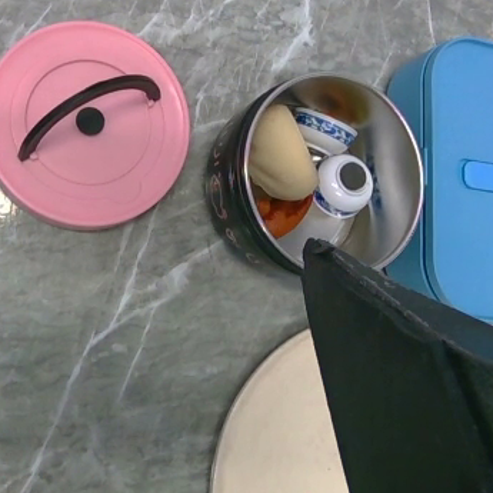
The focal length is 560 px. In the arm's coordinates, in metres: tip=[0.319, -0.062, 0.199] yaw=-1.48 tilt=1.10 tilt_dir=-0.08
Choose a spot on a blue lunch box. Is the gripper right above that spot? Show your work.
Blue lunch box: at (482, 253)
Going straight down, the gripper lands at: (55, 270)
Error right in the picture ≈ 0.259 m
Error up in the picture ≈ 0.015 m
Picture right, in the arm's axes = (cos(yaw), sin(yaw)) = (cos(-1.48), sin(-1.48)) = (0.091, -0.996)
Picture up, in the arm's axes = (-sin(yaw), cos(yaw)) = (0.996, 0.091)
Move = error right · picture right + error up · picture up = 0.259 · (0.091, -0.996) + 0.015 · (0.996, 0.091) = (0.039, -0.257) m
Goal = tip + move = (0.319, -0.062) + (0.039, -0.257) = (0.358, -0.319) m
Length of the move = √(0.039² + (-0.257)²) = 0.260 m
Lined up (within 0.02 m)? 0.260 ≥ 0.02, so no
